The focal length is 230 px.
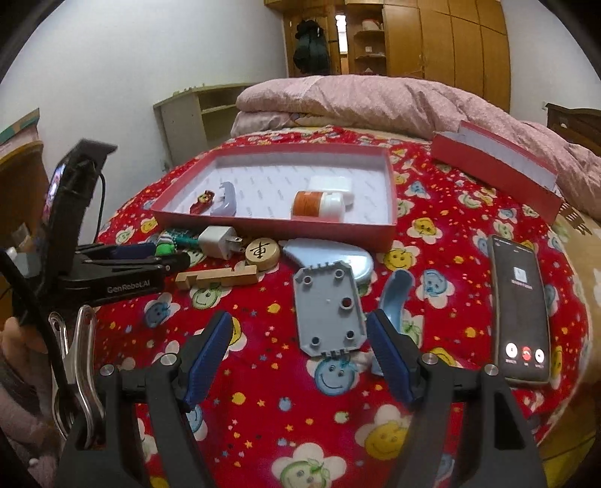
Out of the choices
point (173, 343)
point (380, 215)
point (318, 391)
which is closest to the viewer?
point (318, 391)

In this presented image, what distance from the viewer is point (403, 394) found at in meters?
0.064

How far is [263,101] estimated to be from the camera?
72.9 centimetres

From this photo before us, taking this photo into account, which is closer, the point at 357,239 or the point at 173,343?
the point at 173,343

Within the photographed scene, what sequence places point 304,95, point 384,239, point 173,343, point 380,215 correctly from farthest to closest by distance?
point 304,95, point 380,215, point 384,239, point 173,343

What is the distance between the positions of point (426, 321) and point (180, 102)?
61.77 inches

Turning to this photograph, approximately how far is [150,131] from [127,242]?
1384 mm

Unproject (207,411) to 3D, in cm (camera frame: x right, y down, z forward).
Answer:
(-6.1, 10.4, 11.6)

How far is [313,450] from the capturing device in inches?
3.78

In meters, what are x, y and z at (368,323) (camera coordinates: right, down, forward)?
(0.034, 0.036, 0.109)

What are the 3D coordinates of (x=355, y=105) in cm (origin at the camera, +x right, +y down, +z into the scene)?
(17.7, -47.7, 62.8)

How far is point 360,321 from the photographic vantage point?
145 mm

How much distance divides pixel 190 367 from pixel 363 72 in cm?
342.4

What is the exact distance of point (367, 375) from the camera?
0.128 metres

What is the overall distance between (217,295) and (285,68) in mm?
3562

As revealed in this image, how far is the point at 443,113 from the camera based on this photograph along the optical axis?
51.5cm

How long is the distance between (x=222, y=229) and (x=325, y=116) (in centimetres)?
66.8

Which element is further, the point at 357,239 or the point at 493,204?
the point at 493,204

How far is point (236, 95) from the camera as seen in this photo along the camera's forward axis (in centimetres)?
143.2

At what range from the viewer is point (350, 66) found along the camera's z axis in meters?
2.316

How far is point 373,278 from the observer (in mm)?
181

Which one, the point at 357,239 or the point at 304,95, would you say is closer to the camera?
the point at 357,239

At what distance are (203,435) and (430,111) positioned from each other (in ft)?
2.792
